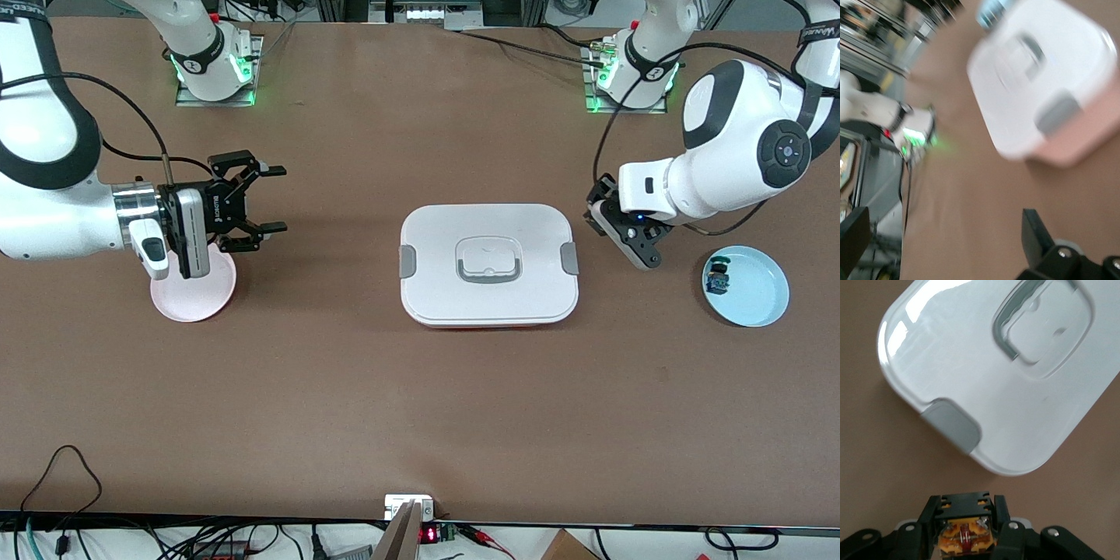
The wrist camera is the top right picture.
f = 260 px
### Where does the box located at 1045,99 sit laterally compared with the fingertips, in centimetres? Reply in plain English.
Taken left-right from the claw, the box located at 1045,99 is located 13.2 centimetres right.

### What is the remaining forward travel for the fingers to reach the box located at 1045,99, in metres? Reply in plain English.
For the fingertips to be even with the box located at 1045,99, the arm must advance 0.233 metres.

